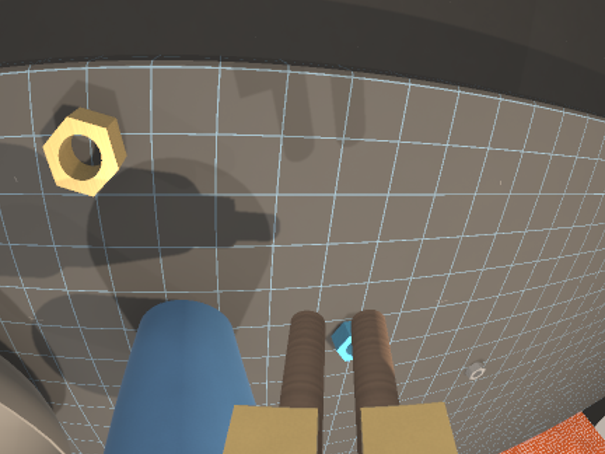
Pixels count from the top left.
fingers to the nut @ (72, 166) forward along the tool axis (centimetres): 2.4
TCP centering move for the cup @ (172, 405) (centimetres; count left and up as positive): 6.7, -3.0
the nut @ (475, 370) separation from fingertips (centimetres): 24.7
TCP lateral offset to the nut @ (72, 166) (centimetres; positive means left): 11.9
L/R offset from the fingertips to the spot at (81, 283) (centimetres; count left as positive): 14.2
